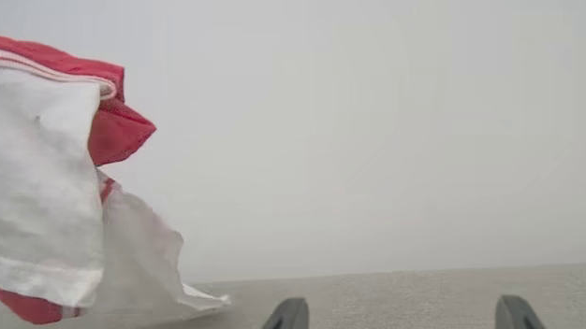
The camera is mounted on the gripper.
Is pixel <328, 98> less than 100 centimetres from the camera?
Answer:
yes
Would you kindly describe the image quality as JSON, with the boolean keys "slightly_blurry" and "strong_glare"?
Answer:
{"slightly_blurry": true, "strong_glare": false}
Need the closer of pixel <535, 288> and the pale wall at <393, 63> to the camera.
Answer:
pixel <535, 288>
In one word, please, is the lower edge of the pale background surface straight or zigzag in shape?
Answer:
Straight
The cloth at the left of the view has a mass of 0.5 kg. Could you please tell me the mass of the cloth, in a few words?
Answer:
0.5 kg
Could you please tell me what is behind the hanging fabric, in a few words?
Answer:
A plain, pale wall
